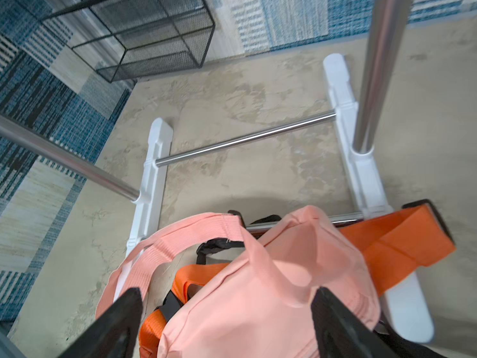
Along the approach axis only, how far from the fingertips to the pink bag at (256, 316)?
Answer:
3.5 inches
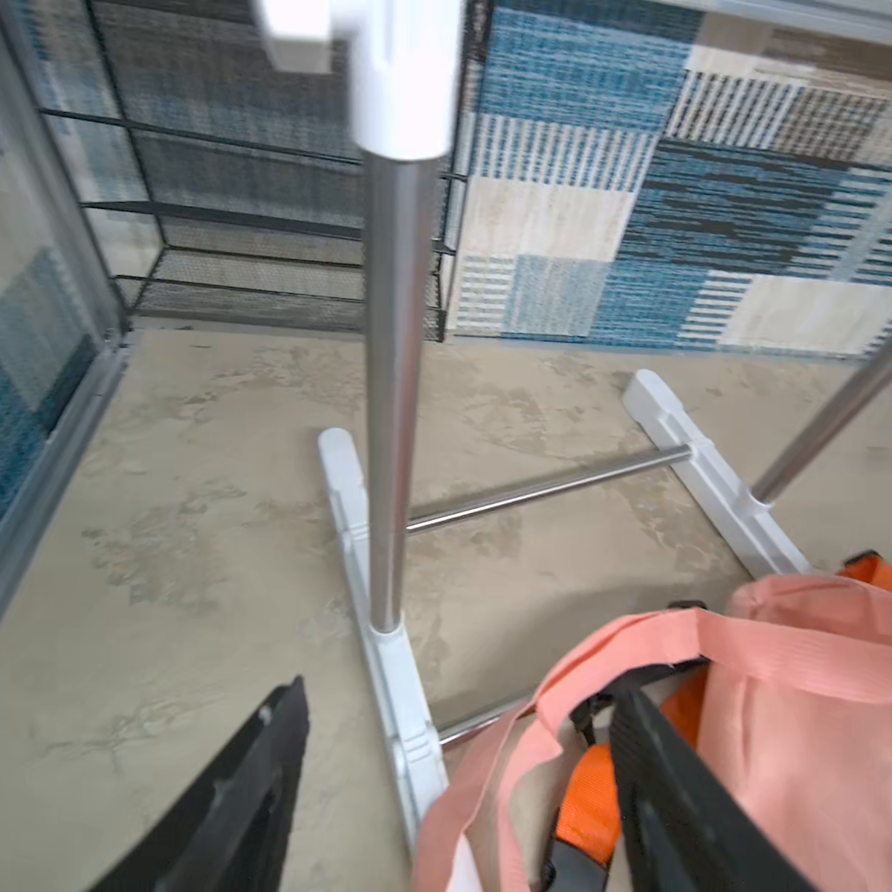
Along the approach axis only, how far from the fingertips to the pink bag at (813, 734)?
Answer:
5.5 inches
